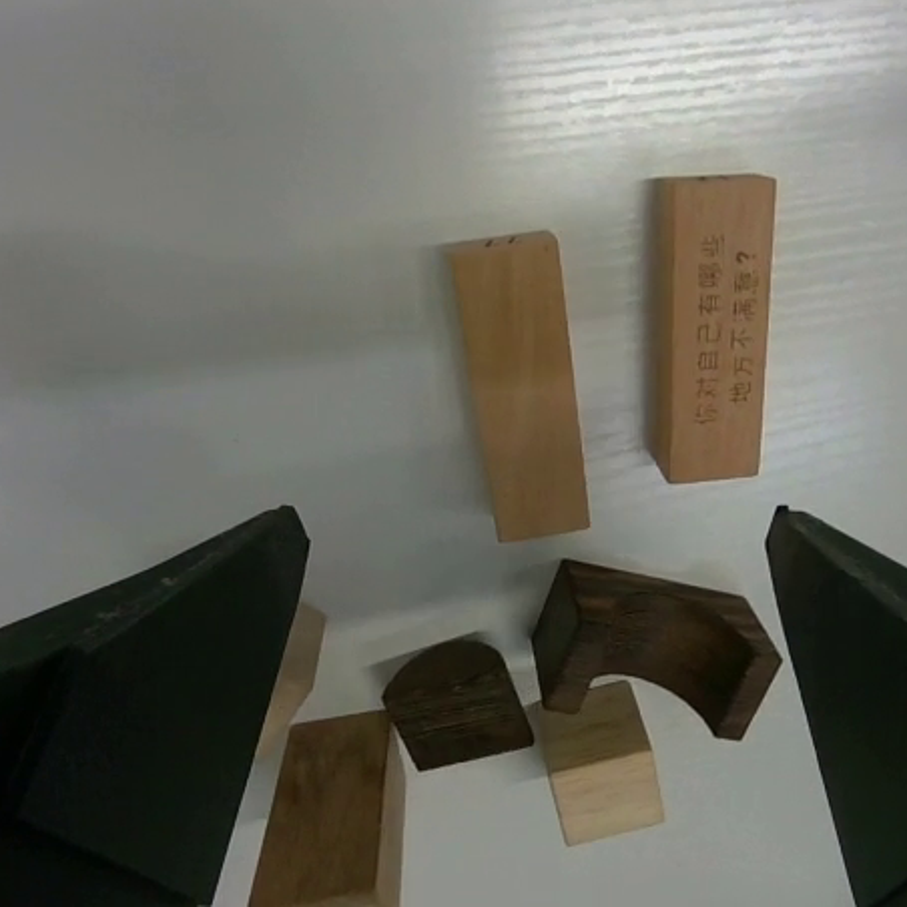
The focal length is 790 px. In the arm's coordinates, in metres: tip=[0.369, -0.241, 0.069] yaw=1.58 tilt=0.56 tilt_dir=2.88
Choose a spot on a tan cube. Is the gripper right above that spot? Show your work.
Tan cube: pixel (596, 747)
Spot straight below the gripper: (507, 440)
Gap right in the picture ≈ 0.021 m
Gap up in the picture ≈ -0.092 m
Picture right, in the arm's axes = (cos(yaw), sin(yaw)) = (cos(1.58), sin(1.58)) = (-0.009, 1.000)
Picture up, in the arm's axes = (-sin(yaw), cos(yaw)) = (-1.000, -0.009)
Move = gap right * picture right + gap up * picture up = 0.021 * (-0.009, 1.000) + (-0.092) * (-1.000, -0.009) = (0.092, 0.022) m
Target = tip + move = (0.369, -0.241) + (0.092, 0.022) = (0.461, -0.219) m
Length of the move = sqrt(0.092^2 + 0.022^2) = 0.095 m
Lined up (within 0.02 m)? 0.095 >= 0.02, so no
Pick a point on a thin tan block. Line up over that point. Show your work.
Thin tan block: pixel (713, 219)
Spot straight below the gripper: (507, 440)
Gap right in the picture ≈ 0.047 m
Gap up in the picture ≈ 0.052 m
Picture right, in the arm's axes = (cos(yaw), sin(yaw)) = (cos(1.58), sin(1.58)) = (-0.009, 1.000)
Picture up, in the arm's axes = (-sin(yaw), cos(yaw)) = (-1.000, -0.009)
Move = gap right * picture right + gap up * picture up = 0.047 * (-0.009, 1.000) + 0.052 * (-1.000, -0.009) = (-0.052, 0.047) m
Target = tip + move = (0.369, -0.241) + (-0.052, 0.047) = (0.317, -0.194) m
Length of the move = sqrt((-0.052)^2 + 0.047^2) = 0.070 m
Lined up already (within 0.02 m)? 0.070 >= 0.02, so no
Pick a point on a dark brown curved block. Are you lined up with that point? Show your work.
Dark brown curved block: pixel (695, 641)
Spot straight below the gripper: (507, 440)
Gap right in the picture ≈ 0.051 m
Gap up in the picture ≈ -0.065 m
Picture right, in the arm's axes = (cos(yaw), sin(yaw)) = (cos(1.58), sin(1.58)) = (-0.009, 1.000)
Picture up, in the arm's axes = (-sin(yaw), cos(yaw)) = (-1.000, -0.009)
Move = gap right * picture right + gap up * picture up = 0.051 * (-0.009, 1.000) + (-0.065) * (-1.000, -0.009) = (0.065, 0.052) m
Target = tip + move = (0.369, -0.241) + (0.065, 0.052) = (0.434, -0.189) m
Length of the move = sqrt(0.065^2 + 0.052^2) = 0.083 m
Lined up (within 0.02 m)? 0.083 >= 0.02, so no
